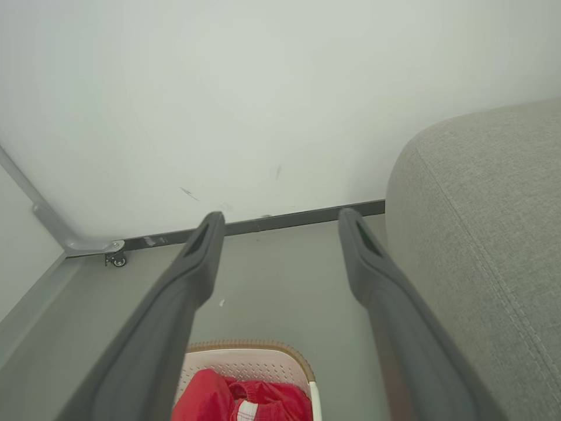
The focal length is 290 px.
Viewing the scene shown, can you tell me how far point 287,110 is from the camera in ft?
2.036

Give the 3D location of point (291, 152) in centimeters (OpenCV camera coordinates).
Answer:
(2.6, -13.6, 68.4)

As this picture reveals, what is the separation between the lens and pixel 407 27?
1.679 ft

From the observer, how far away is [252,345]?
1.381ft

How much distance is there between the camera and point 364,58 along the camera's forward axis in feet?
1.798

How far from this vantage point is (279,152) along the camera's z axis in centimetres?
68.6

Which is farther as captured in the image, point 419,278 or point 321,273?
point 321,273

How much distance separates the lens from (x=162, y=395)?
0.202 feet

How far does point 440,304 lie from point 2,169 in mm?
1004

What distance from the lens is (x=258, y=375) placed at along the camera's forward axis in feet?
1.466

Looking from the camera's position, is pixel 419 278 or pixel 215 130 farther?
pixel 215 130

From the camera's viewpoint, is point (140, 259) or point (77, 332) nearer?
point (77, 332)

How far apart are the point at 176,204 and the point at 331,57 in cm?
54.2

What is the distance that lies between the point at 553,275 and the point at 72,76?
32.32 inches

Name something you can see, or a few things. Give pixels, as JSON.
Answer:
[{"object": "clothing", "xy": [236, 400]}]

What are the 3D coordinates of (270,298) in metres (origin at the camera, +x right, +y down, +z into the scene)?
(-0.021, 0.201, 0.665)

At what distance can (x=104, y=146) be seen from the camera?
69.8cm

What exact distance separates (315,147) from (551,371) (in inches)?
22.03
